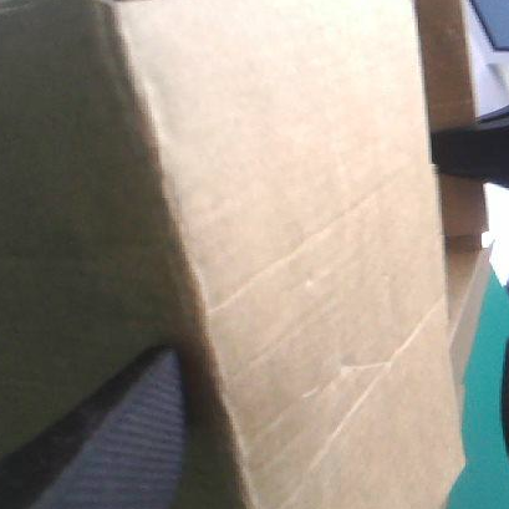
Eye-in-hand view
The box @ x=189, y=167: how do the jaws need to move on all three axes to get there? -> Left by 2.8 cm, up by 4.2 cm, forward by 0.8 cm.
